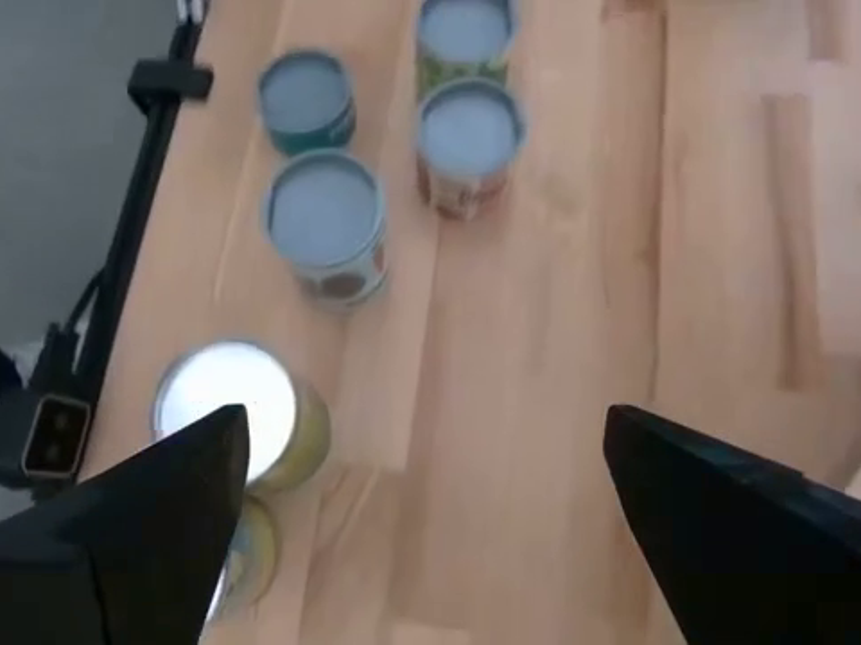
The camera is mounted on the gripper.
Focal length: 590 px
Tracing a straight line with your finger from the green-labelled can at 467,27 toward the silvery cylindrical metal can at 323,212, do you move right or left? Left
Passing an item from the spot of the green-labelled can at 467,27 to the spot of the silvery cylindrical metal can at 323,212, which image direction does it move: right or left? Left
